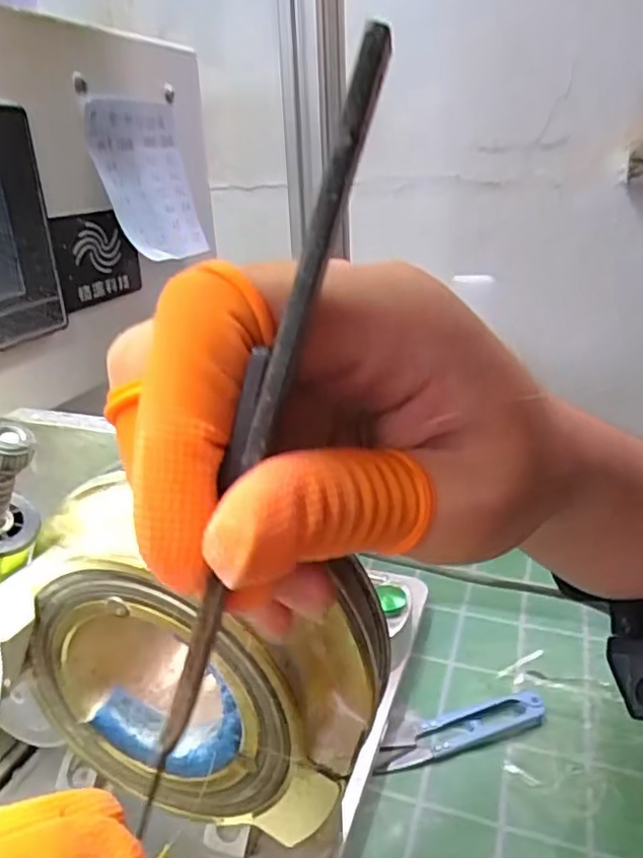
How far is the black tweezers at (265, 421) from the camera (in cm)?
11.2
